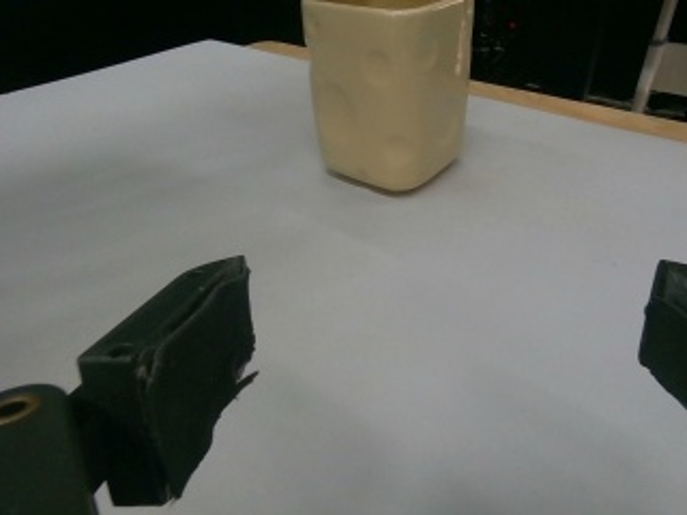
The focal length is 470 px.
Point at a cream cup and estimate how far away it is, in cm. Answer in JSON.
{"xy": [389, 91], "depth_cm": 25.7}
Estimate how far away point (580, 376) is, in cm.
19.4
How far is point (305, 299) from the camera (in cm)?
23.4
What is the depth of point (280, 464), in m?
0.168
